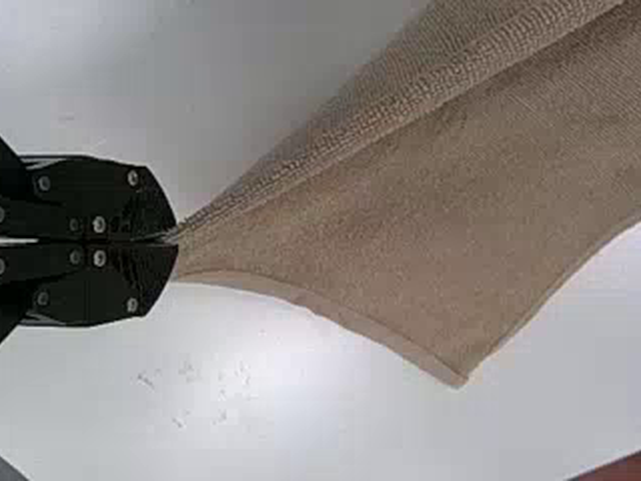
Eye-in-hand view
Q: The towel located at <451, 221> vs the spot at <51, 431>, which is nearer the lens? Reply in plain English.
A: I'd say the towel located at <451, 221>.
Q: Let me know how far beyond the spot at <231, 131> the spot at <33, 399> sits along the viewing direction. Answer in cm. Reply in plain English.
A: The spot at <33, 399> is farther by 6 centimeters.
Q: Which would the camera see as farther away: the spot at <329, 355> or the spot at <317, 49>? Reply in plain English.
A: The spot at <329, 355> is the farther one.
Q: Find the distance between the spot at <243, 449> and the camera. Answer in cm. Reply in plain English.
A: Estimated at 37 centimeters.
